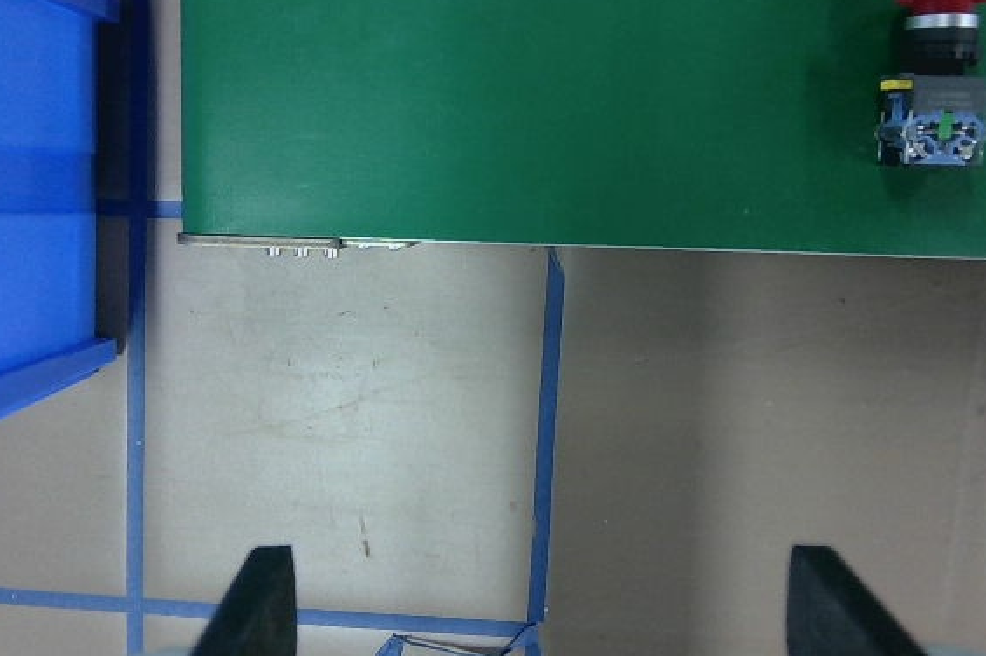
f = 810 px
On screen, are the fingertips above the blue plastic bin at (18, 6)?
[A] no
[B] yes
[A]

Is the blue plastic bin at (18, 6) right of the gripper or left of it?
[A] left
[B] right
[A]

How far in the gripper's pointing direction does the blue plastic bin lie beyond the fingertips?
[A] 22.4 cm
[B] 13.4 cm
[A]

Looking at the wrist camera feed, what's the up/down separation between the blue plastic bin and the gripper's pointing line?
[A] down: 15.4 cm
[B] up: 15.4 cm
[B]

